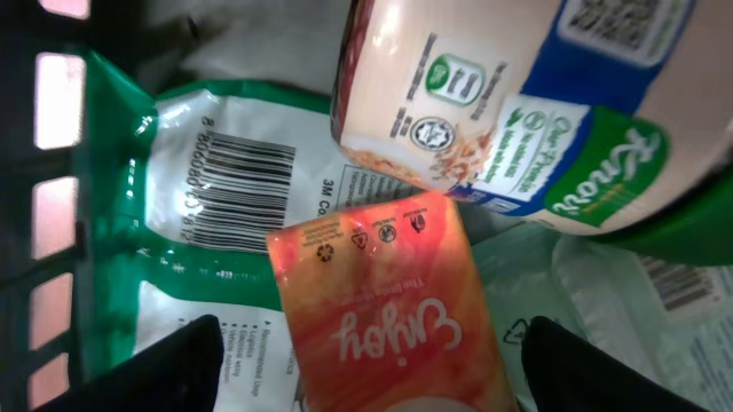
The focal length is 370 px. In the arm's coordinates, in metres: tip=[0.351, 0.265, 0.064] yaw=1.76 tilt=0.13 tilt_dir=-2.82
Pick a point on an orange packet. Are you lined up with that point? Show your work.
Orange packet: at (384, 309)
Where the gripper would land: (365, 338)
Error right in the image ≈ 0.005 m
Error up in the image ≈ 0.009 m
Image right, in the arm's axes = (cos(yaw), sin(yaw)) = (cos(1.76), sin(1.76)) = (-0.188, 0.982)
Image up, in the arm's axes = (-sin(yaw), cos(yaw)) = (-0.982, -0.188)
Move = error right · image right + error up · image up = 0.005 · (-0.188, 0.982) + 0.009 · (-0.982, -0.188) = (-0.010, 0.003) m
Target = tip + move = (0.351, 0.265) + (-0.010, 0.003) = (0.341, 0.268) m
Distance to move = √((-0.010)² + 0.003²) = 0.010 m
Lined up (within 0.02 m)? 0.010 < 0.02, so yes
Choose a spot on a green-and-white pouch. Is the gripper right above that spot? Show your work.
Green-and-white pouch: at (218, 195)
Where the gripper would land: (365, 338)
Error right in the image ≈ -0.047 m
Error up in the image ≈ 0.028 m
Image right, in the arm's axes = (cos(yaw), sin(yaw)) = (cos(1.76), sin(1.76)) = (-0.188, 0.982)
Image up, in the arm's axes = (-sin(yaw), cos(yaw)) = (-0.982, -0.188)
Move = error right · image right + error up · image up = -0.047 · (-0.188, 0.982) + 0.028 · (-0.982, -0.188) = (-0.019, -0.051) m
Target = tip + move = (0.351, 0.265) + (-0.019, -0.051) = (0.332, 0.214) m
Distance to move = √((-0.019)² + (-0.051)²) = 0.054 m
Lined up (within 0.02 m)? 0.054 ≥ 0.02, so no
